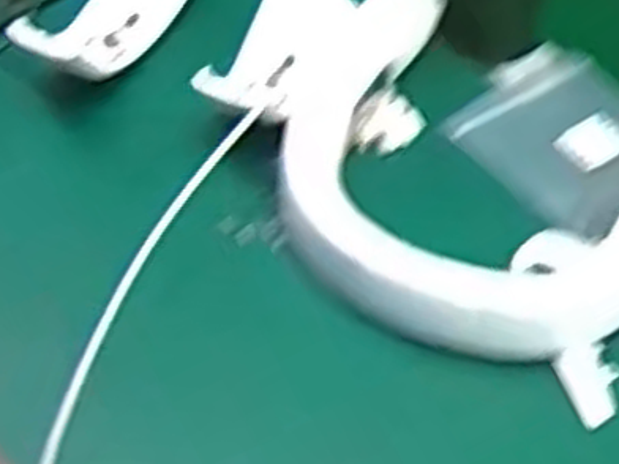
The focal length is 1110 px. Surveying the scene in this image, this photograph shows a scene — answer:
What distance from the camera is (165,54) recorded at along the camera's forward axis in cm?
61.6

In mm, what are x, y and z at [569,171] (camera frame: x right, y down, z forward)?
(135, -32, 586)

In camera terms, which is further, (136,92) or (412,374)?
(136,92)

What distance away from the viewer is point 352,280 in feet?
1.638

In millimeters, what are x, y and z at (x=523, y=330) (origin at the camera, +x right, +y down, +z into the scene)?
(95, 44, 499)

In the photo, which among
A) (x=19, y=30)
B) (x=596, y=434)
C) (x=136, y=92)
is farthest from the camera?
(x=136, y=92)

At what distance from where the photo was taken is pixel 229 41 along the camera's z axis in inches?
24.84

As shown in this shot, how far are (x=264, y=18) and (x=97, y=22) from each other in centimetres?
9.6

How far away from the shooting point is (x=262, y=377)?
535mm

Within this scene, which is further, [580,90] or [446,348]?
[580,90]

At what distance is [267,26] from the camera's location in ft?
2.067

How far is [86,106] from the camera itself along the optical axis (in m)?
0.601

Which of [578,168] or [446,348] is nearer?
[446,348]

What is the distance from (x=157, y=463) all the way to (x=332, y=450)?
3.29 inches

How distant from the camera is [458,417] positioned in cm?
51.2

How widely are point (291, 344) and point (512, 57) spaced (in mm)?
226

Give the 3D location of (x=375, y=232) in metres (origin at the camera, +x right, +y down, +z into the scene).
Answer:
(0.030, 0.000, 0.511)

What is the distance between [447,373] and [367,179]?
0.111 metres

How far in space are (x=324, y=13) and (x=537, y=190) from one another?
6.18 inches

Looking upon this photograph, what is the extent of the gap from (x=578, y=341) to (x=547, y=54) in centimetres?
20.8

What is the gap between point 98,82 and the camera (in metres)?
0.591

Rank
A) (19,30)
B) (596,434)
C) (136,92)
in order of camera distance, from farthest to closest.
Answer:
(136,92)
(19,30)
(596,434)

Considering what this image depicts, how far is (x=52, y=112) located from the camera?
1.963 ft
